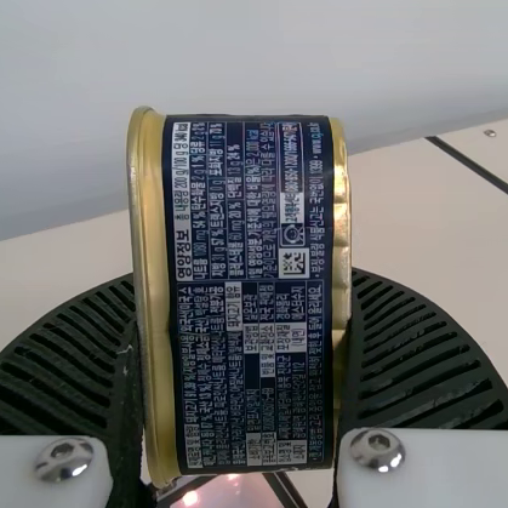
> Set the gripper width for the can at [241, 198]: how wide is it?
Around 4.7cm across.
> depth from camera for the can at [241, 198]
The depth is 10.0cm.
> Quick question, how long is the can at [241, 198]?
Roughly 8.0cm.
